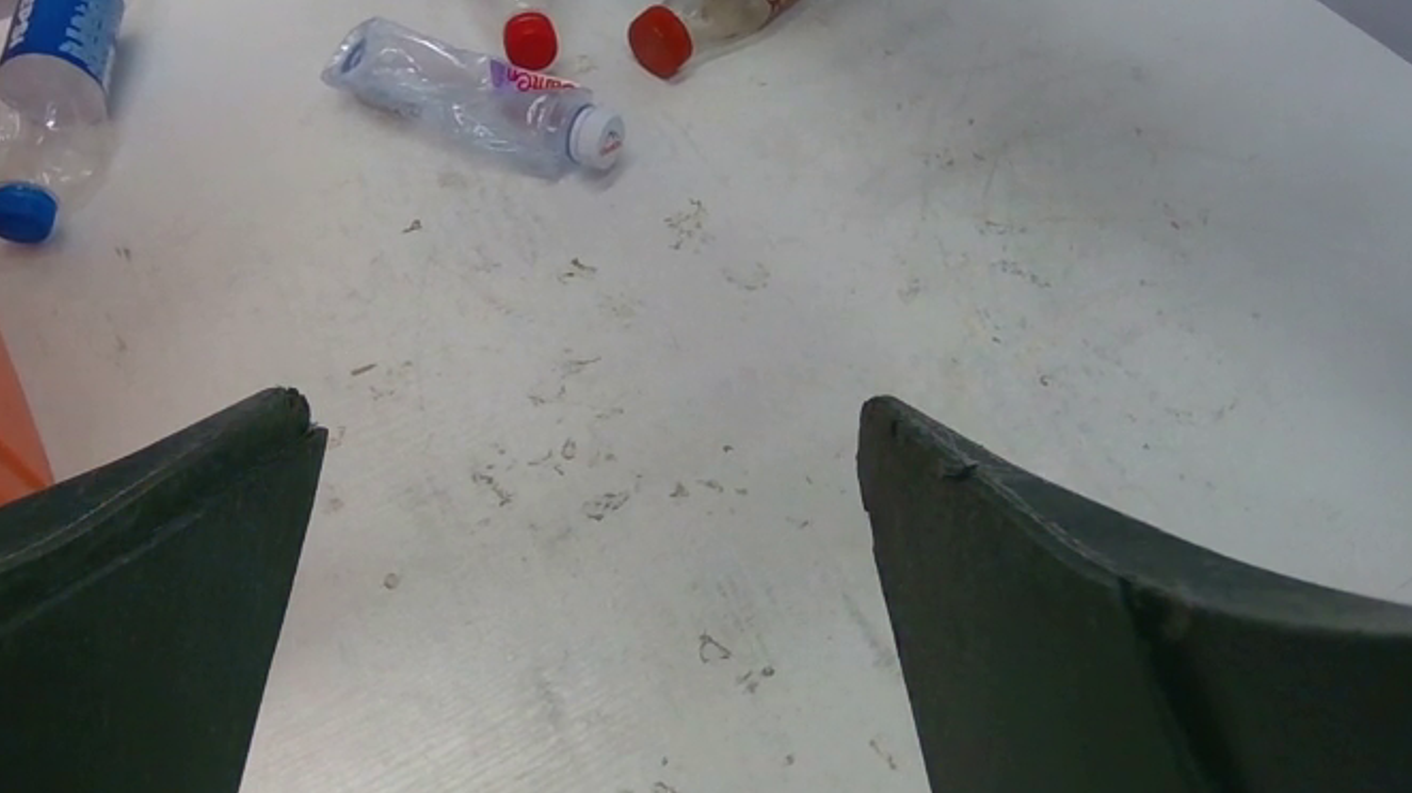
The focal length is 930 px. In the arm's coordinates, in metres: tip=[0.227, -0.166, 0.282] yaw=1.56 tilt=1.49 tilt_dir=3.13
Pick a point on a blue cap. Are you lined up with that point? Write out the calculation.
Blue cap: pixel (24, 207)
Spot straight below the gripper: (565, 729)
Gap right in the picture: about -0.289 m
Gap up in the picture: about 0.233 m
Picture right, in the arm's axes = (cos(yaw), sin(yaw)) = (cos(1.56), sin(1.56)) = (0.011, 1.000)
Picture up, in the arm's axes = (-sin(yaw), cos(yaw)) = (-1.000, 0.011)
Move = gap right * picture right + gap up * picture up = -0.289 * (0.011, 1.000) + 0.233 * (-1.000, 0.011) = (-0.236, -0.286) m
Target = tip + move = (0.227, -0.166) + (-0.236, -0.286) = (-0.009, -0.452) m
Length of the move = sqrt((-0.236)^2 + (-0.286)^2) = 0.371 m
Lined up (within 0.02 m)? 0.371 >= 0.02, so no
